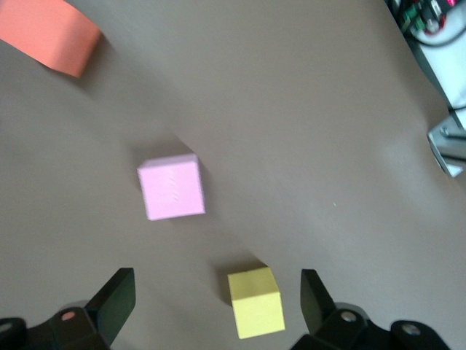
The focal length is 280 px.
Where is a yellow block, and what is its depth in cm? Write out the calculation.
Position in the image: (256, 299)
Opposite edges: (233, 307), (280, 297)
Size in pixels = sqrt((280 - 233)**2 + (307 - 297)**2) = 48 px
Actual size ~ 6.2 cm
Distance = focal length * actual size / size in pixels = 280 * 6.2 / 48 = 36.2 cm
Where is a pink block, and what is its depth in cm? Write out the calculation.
Position in the image: (170, 179)
Opposite edges: (142, 191), (200, 183)
Size in pixels = sqrt((200 - 142)**2 + (191 - 183)**2) = 59 px
Actual size ~ 6.5 cm
Distance = focal length * actual size / size in pixels = 280 * 6.5 / 59 = 30.8 cm
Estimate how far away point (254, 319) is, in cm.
36.4
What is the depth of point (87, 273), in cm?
39.0
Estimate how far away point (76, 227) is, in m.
0.374
